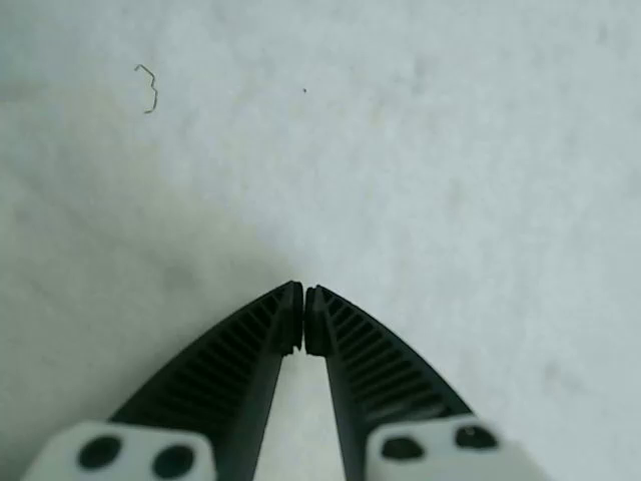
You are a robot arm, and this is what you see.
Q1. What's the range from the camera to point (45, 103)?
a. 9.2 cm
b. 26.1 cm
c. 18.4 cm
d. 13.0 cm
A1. d

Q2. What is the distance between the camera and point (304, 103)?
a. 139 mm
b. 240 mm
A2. a

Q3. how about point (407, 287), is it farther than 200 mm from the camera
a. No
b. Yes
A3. a

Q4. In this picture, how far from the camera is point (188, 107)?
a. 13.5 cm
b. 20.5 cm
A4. a

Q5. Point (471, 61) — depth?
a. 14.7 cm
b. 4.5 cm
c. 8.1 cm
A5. a

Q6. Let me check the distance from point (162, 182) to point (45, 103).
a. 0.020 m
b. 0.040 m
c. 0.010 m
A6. b

